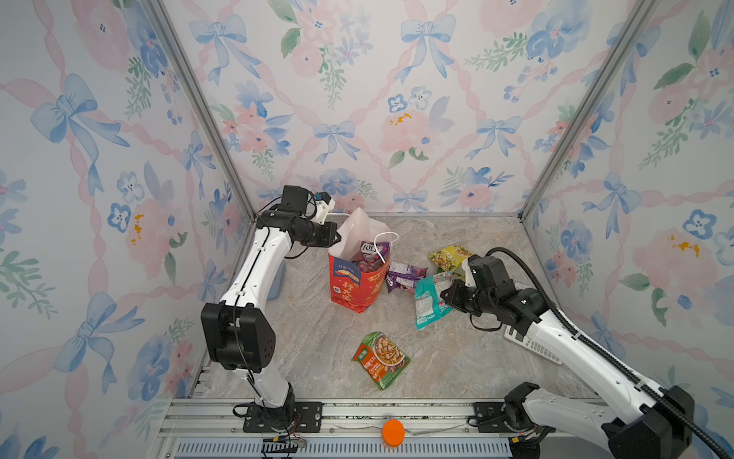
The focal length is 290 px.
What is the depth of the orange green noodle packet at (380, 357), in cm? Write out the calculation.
Actual size ≈ 11.6 cm
Edge pixels: (367, 371), (394, 343)
Apparent size = √((394 - 367)² + (371 - 343)²) = 39 px
Distance = focal length · actual size / apparent size = 290 · 11.6 / 39 = 86.3 cm
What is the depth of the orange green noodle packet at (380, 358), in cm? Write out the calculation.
Actual size ≈ 14.6 cm
Edge pixels: (362, 340), (398, 376)
Apparent size = √((398 - 362)² + (376 - 340)²) = 51 px
Distance = focal length · actual size / apparent size = 290 · 14.6 / 51 = 83.0 cm
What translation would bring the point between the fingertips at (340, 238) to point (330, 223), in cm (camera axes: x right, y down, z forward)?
-1.3, -3.6, -10.5
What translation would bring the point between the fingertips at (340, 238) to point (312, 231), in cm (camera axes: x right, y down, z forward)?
-5.3, -1.2, -13.0
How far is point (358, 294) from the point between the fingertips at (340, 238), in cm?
18.3
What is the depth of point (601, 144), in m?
0.861
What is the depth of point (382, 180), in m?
1.140
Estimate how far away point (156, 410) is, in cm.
71.9
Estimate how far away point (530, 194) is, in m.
1.185
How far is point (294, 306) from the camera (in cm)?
96.1
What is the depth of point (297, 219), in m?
0.613
